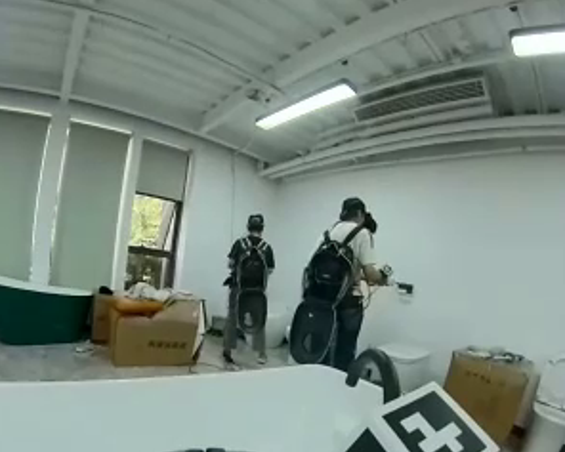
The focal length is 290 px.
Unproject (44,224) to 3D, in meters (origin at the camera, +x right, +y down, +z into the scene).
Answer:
(-2.495, -0.176, 2.478)

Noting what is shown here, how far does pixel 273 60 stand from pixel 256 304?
2264mm

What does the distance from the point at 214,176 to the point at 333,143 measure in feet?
5.092

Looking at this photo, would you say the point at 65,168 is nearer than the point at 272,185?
Yes

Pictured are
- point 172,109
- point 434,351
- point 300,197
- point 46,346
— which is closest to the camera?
point 46,346

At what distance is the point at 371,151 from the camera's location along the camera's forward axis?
3213mm

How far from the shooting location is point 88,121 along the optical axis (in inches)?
113.65

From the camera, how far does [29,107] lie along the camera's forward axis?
2428 millimetres

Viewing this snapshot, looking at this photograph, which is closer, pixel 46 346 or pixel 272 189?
pixel 46 346

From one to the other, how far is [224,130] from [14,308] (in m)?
3.140

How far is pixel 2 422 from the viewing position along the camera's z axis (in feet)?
1.218

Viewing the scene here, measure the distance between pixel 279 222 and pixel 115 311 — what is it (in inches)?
112.59

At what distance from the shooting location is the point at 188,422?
694 millimetres

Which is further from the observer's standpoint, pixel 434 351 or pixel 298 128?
pixel 298 128

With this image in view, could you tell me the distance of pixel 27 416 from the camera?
43.1 cm

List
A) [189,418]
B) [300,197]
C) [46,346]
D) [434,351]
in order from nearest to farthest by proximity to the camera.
[189,418]
[46,346]
[434,351]
[300,197]

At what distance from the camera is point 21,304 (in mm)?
1718

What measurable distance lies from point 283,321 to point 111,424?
9.760 feet

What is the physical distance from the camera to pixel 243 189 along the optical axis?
4223 millimetres

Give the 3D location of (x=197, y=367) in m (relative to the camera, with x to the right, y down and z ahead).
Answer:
(-0.705, 1.216, 2.212)

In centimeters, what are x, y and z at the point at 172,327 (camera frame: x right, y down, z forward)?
(-89.8, 82.5, 216.8)

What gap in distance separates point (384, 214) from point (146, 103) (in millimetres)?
2918

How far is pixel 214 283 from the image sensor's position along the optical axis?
3.827 meters
